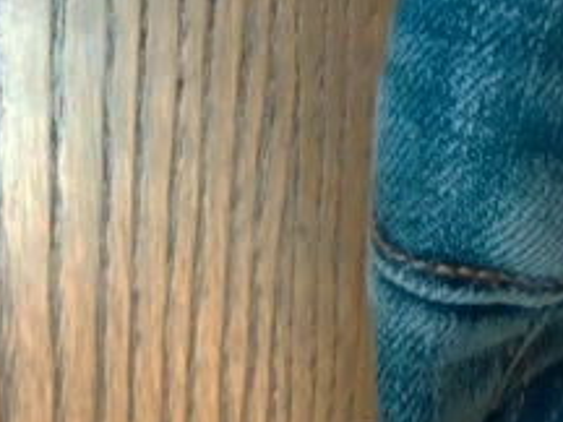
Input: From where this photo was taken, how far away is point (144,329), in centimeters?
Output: 19.3 centimeters
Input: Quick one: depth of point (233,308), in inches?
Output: 7.4 inches
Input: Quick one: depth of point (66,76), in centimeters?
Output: 17.3 centimeters
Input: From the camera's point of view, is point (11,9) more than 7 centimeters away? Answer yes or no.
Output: Yes
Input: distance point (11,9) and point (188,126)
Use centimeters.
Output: 3.9 centimeters
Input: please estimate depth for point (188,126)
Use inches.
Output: 6.8 inches
